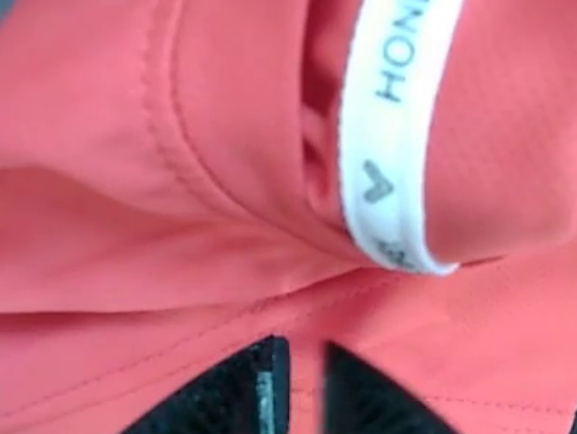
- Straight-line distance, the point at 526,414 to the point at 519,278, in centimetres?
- Somewhere around 3.3 centimeters.
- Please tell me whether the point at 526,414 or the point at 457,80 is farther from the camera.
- The point at 526,414, it's more distant.
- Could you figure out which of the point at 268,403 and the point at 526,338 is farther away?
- It would be the point at 526,338.
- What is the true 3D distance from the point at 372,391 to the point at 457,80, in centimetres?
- ~5.6 centimeters
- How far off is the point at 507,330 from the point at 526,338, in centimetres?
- roughly 0.5 centimeters
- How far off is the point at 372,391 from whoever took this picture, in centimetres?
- It's roughly 11.1 centimeters from the lens.
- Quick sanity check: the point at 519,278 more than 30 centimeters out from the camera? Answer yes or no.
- no
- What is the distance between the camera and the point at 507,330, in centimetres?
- Approximately 15.3 centimeters.
